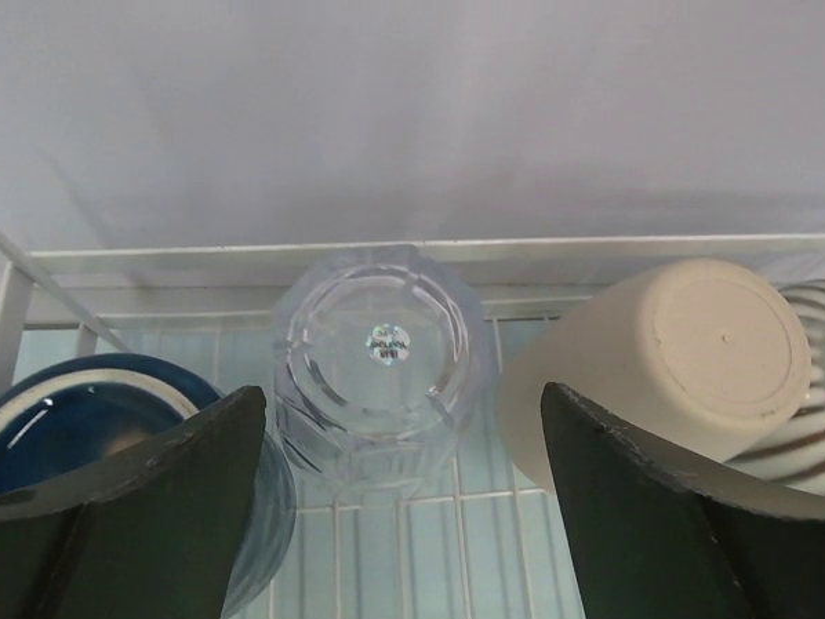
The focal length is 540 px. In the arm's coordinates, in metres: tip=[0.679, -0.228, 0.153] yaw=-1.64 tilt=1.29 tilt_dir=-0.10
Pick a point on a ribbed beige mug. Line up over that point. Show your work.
Ribbed beige mug: at (693, 350)
Going straight down, the gripper lands at: (398, 405)
Offset right in the picture ~ 0.079 m
Offset up in the picture ~ 0.011 m
Picture right, in the arm's axes = (cos(yaw), sin(yaw)) = (cos(-1.64), sin(-1.64)) = (-0.069, -0.998)
Picture up, in the arm's axes = (-sin(yaw), cos(yaw)) = (0.998, -0.069)
Move = offset right * picture right + offset up * picture up = 0.079 * (-0.069, -0.998) + 0.011 * (0.998, -0.069) = (0.006, -0.080) m
New position = tip + move = (0.679, -0.228) + (0.006, -0.080) = (0.685, -0.308) m
Length of the move = sqrt(0.006**2 + (-0.080)**2) = 0.080 m
Lined up to begin with (within 0.02 m)? 0.080 >= 0.02, so no
